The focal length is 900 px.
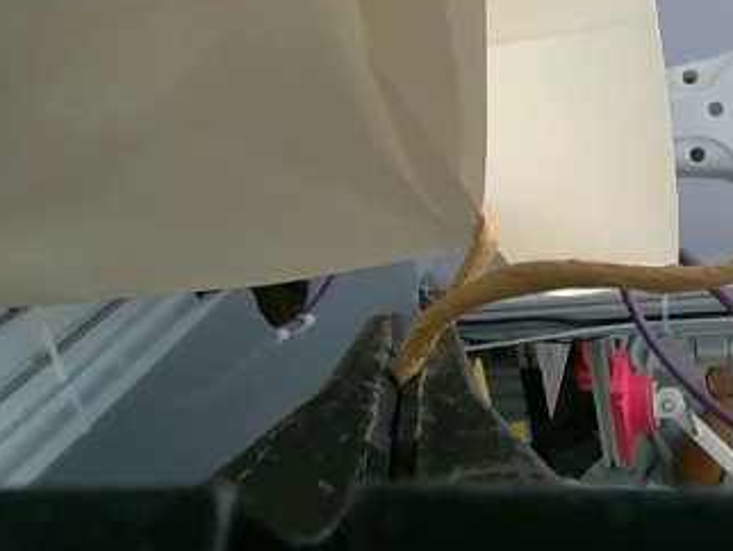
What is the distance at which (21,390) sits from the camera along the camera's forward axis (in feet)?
1.42

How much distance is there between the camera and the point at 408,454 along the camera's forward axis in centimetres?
9.1

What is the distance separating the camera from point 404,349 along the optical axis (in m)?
0.13

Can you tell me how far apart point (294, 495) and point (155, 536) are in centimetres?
4.5

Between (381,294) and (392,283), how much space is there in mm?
30

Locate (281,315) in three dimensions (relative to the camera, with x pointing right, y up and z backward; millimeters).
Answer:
(-60, -28, -650)

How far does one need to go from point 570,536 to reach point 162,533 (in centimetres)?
1.5

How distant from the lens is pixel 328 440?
94 millimetres

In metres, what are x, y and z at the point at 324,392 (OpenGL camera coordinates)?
(-0.005, -0.014, -0.109)

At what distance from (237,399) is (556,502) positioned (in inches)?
22.86

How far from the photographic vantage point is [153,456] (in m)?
0.52

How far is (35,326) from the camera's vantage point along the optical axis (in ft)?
1.46

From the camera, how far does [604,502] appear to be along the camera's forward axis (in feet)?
0.11

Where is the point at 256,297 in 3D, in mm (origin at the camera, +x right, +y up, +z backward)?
(-75, -14, -628)

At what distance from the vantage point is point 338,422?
98 millimetres

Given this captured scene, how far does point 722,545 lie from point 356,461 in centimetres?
5.8

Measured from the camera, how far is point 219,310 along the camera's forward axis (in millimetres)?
587
